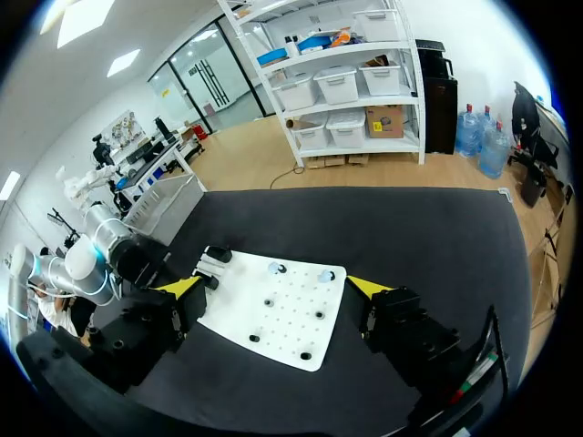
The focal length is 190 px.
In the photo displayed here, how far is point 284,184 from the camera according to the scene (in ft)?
5.695

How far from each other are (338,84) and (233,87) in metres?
2.859

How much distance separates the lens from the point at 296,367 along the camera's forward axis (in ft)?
0.619

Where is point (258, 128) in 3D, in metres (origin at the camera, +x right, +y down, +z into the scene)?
(-0.366, -1.409, 3.027)

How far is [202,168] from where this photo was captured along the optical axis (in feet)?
9.251

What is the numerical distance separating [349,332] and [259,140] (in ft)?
9.034

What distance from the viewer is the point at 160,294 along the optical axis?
0.223 ft

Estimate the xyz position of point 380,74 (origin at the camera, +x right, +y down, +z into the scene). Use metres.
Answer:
(0.663, -0.915, 0.899)

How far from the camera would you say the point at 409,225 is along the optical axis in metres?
0.262

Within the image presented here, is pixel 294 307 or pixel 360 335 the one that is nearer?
pixel 360 335

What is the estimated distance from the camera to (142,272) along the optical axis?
281 mm

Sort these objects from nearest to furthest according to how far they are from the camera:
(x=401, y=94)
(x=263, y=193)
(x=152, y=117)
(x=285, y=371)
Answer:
(x=285, y=371) → (x=263, y=193) → (x=401, y=94) → (x=152, y=117)

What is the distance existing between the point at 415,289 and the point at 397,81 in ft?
4.450

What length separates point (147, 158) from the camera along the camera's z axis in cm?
169.4

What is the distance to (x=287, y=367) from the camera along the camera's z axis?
196mm

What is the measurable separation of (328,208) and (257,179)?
1667mm

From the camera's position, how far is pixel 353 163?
5.118 feet

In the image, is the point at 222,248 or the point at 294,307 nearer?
the point at 294,307

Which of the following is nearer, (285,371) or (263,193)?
(285,371)

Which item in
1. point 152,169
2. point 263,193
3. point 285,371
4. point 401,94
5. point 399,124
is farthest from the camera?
point 152,169

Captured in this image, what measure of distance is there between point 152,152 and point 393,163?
2.347m

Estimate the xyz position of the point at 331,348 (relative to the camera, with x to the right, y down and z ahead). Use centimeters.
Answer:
(6.5, 17.4, 19.6)

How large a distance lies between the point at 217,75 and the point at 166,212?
3.710m
